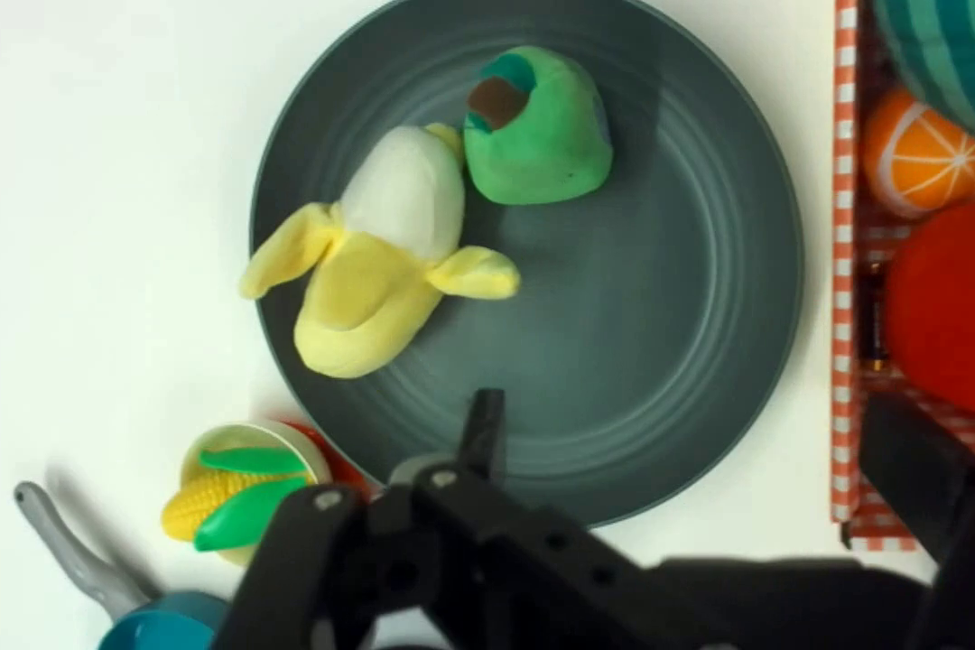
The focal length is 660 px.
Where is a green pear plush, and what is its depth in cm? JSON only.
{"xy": [539, 152], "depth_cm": 23.6}
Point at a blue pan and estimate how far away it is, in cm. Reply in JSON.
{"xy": [166, 624], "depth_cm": 42.1}
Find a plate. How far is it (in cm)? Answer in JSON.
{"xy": [632, 350], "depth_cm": 32.6}
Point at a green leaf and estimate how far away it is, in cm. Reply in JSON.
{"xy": [230, 529], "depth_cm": 32.4}
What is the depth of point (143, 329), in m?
0.38
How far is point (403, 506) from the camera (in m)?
0.11
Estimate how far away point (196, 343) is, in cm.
37.6
